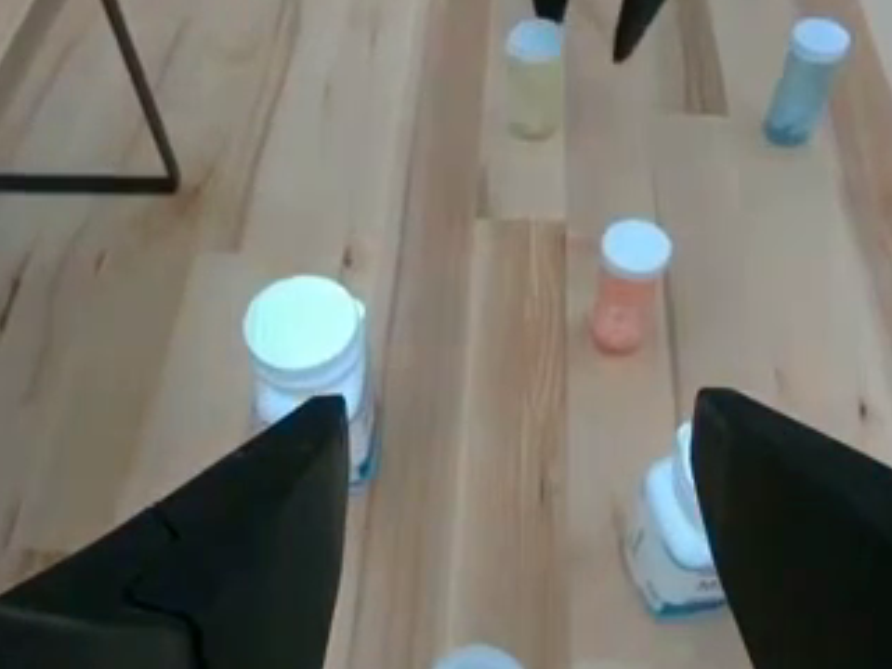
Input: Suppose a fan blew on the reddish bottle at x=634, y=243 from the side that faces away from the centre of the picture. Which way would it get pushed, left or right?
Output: left
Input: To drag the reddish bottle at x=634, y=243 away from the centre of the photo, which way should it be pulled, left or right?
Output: right
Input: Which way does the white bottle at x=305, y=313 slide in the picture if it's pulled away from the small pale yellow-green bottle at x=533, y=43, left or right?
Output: left
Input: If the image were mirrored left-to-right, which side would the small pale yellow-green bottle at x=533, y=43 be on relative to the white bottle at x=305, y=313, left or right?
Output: left
